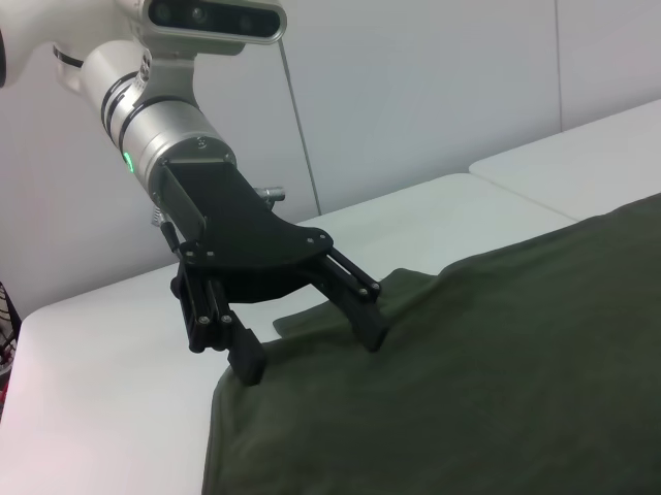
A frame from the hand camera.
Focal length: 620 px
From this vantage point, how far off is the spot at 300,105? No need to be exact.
82 centimeters
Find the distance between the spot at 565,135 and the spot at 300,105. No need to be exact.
39 centimeters
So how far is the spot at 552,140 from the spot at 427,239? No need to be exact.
32 centimeters
